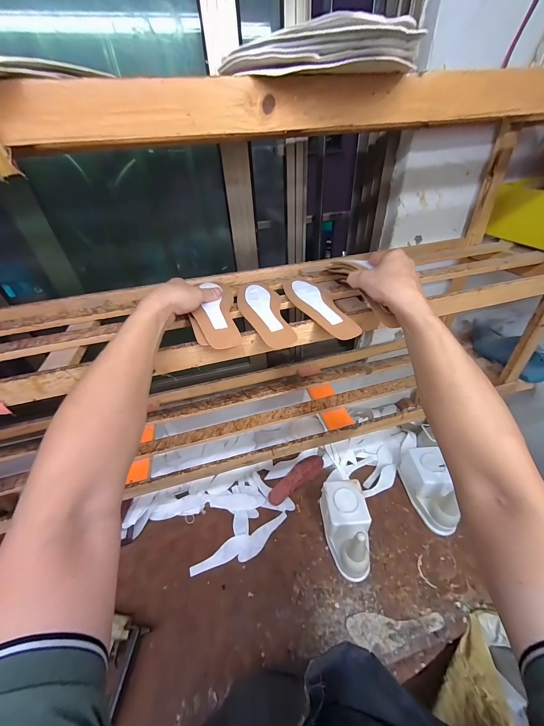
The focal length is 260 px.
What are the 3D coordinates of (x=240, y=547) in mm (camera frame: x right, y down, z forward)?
(-84, 501, 712)

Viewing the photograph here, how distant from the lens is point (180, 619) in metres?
0.612

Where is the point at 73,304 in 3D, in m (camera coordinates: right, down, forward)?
(-0.394, -0.115, 0.521)

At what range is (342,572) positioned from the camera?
0.659m

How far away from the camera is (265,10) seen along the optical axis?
0.511 meters

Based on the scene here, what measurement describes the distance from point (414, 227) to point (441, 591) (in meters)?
0.877

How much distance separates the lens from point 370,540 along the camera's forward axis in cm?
70.7

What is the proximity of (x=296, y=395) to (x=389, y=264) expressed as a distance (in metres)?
0.616

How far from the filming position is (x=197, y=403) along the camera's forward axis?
0.690 meters

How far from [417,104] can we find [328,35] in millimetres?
142

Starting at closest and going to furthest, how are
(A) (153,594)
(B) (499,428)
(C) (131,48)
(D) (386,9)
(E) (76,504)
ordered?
(E) (76,504) → (B) (499,428) → (C) (131,48) → (D) (386,9) → (A) (153,594)

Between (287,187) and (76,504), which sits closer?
(76,504)

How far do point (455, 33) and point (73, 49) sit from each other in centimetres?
64.2

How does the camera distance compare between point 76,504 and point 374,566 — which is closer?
point 76,504

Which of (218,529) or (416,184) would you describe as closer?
(416,184)

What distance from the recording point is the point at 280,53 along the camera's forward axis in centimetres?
21.9

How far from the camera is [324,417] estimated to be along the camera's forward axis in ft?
2.081

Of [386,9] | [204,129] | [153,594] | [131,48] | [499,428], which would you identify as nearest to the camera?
[204,129]

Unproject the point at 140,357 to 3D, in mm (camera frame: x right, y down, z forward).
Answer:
(-147, -6, 293)

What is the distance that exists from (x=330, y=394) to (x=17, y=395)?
0.597 m

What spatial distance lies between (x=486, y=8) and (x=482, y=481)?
30.45 inches

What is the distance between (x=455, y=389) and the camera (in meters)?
0.293

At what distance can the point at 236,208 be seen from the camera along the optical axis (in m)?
0.583
